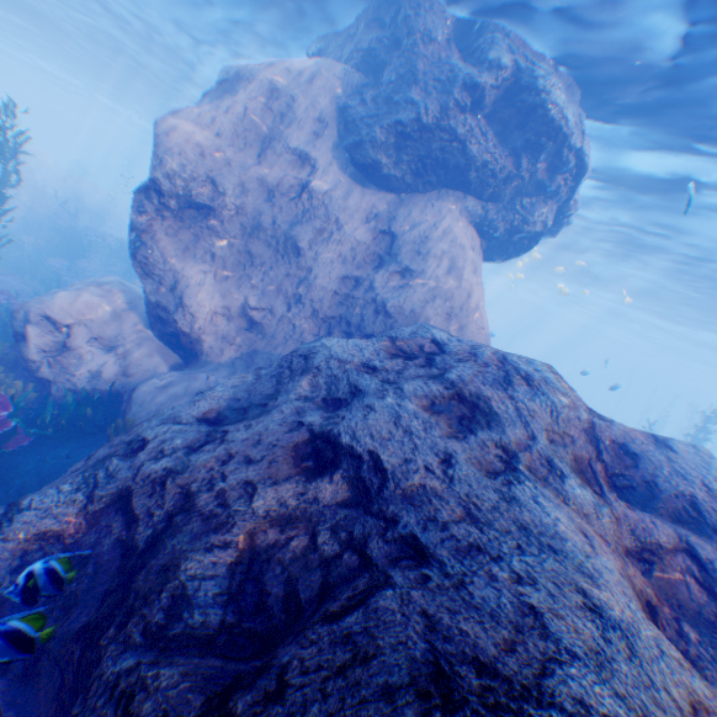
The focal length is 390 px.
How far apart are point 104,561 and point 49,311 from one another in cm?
658

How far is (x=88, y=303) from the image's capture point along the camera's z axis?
8580 millimetres

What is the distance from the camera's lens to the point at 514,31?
9782 millimetres

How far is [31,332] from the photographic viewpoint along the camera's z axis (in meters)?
8.04

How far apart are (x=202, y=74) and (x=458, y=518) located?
27077mm

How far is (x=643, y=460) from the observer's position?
18.7 feet

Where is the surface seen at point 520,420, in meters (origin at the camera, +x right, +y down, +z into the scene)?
(1.98, 0.76, 4.90)

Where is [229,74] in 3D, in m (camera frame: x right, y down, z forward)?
(-3.37, -7.40, 10.13)

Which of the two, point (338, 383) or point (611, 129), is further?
point (611, 129)

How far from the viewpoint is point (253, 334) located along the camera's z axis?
9548mm

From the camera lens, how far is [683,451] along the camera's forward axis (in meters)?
5.92

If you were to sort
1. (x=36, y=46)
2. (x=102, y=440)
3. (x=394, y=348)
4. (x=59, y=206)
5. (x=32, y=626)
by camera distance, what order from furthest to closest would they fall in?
(x=36, y=46) → (x=59, y=206) → (x=102, y=440) → (x=394, y=348) → (x=32, y=626)

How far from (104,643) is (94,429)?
5.24 meters

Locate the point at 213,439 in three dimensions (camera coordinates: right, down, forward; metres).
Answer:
(-1.90, 1.05, 5.12)

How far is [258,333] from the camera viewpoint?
377 inches

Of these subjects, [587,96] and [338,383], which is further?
[587,96]

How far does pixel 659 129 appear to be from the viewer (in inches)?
443

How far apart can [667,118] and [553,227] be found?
3632 mm

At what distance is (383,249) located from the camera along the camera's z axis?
1019cm

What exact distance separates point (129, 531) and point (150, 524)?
0.28m

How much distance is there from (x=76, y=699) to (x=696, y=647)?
517 centimetres

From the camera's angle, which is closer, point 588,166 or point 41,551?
point 41,551

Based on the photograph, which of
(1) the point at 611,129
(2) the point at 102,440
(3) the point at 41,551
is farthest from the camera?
(1) the point at 611,129
